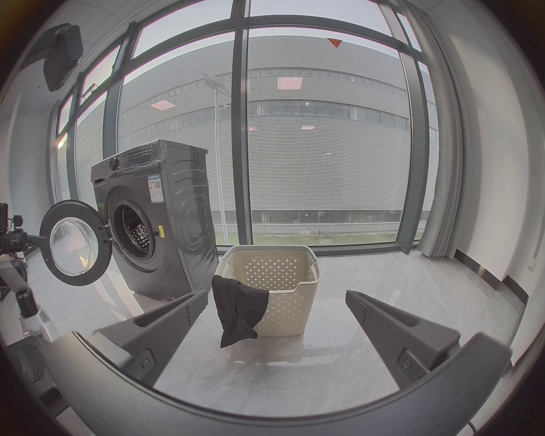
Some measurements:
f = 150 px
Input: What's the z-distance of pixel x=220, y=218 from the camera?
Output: 116.9 centimeters
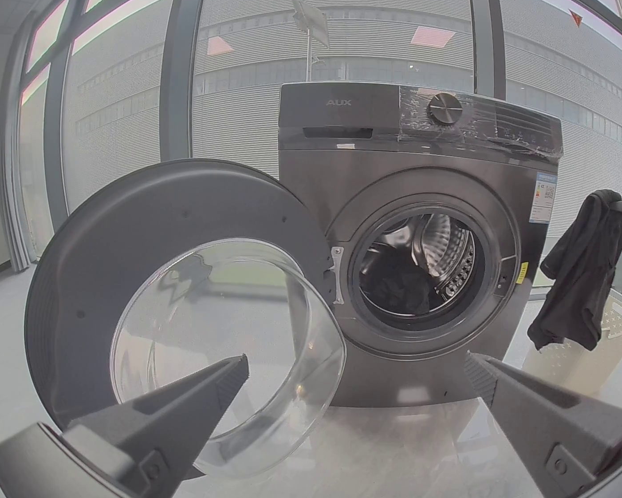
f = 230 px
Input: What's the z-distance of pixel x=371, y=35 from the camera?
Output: 78.5 centimeters
